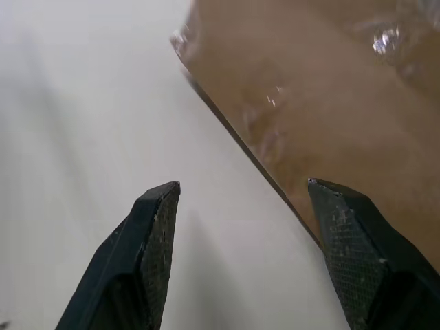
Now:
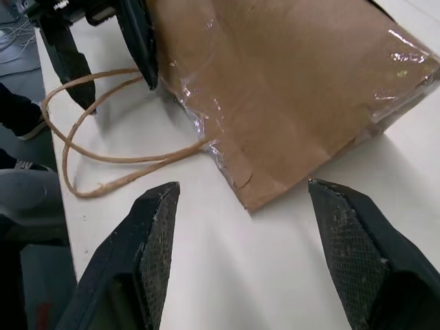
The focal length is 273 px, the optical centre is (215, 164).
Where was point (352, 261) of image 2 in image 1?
on the gripper
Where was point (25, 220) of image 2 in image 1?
out of view
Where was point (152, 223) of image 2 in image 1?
on the gripper
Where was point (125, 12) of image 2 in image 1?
out of view
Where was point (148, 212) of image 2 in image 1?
on the gripper
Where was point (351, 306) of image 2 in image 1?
on the gripper
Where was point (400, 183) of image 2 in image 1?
out of view
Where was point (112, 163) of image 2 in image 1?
out of view
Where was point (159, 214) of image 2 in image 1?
on the gripper
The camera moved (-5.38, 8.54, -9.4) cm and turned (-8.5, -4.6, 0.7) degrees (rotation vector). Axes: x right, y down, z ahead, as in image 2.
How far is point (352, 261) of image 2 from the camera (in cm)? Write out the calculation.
Same point in image 1: it moves with the camera, so can't triangulate
Depth by eye ≈ 7.0 cm
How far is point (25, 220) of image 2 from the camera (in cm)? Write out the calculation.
Same point in image 1: out of view, so can't triangulate
Depth by eye ≈ 32.7 cm
